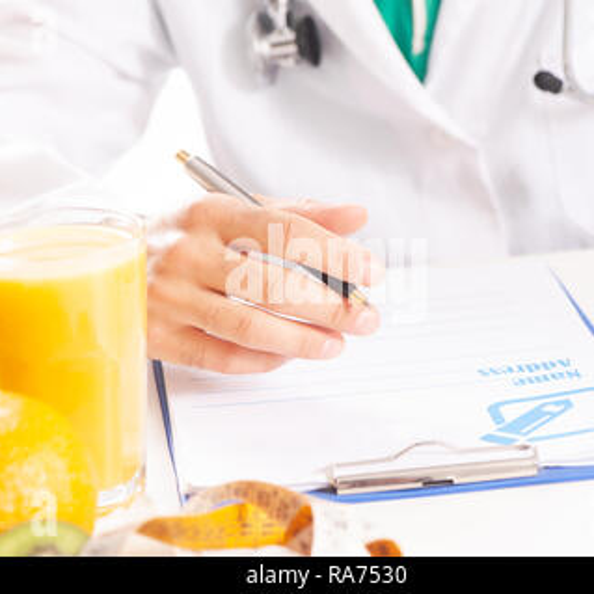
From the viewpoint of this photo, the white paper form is 0.659 m away.
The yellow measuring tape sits 0.547 m from the camera.
